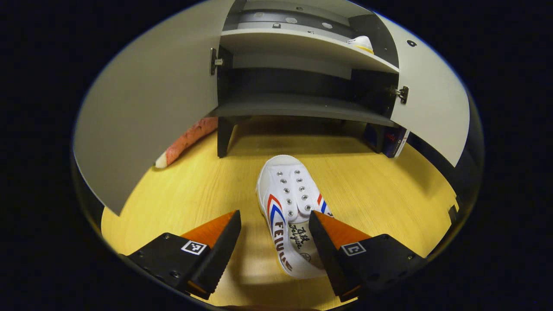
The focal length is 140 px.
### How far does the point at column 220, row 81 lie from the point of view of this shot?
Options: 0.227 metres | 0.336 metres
0.227 metres

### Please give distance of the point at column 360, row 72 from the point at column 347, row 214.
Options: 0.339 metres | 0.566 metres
0.566 metres

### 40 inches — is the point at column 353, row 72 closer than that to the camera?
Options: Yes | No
Yes

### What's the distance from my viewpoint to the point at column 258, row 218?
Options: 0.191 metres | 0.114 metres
0.191 metres

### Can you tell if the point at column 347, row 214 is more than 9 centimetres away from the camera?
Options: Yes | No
Yes

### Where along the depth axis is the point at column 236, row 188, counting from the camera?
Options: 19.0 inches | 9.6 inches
9.6 inches

